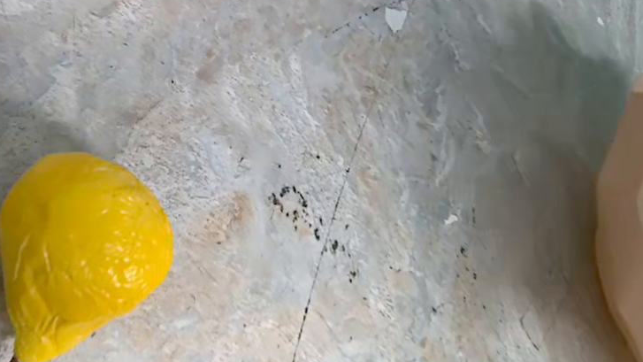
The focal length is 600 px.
If the wrinkled yellow pear-shaped fruit at 80,253 were slid sideways to the nearer side edge of the photo, which edge would it reach, left or right? Answer in JSON.

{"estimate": "left"}

After turning this image 90 degrees to the left, is the wrinkled yellow pear-shaped fruit at 80,253 in the bottom or top half? Answer in JSON.

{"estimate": "bottom"}

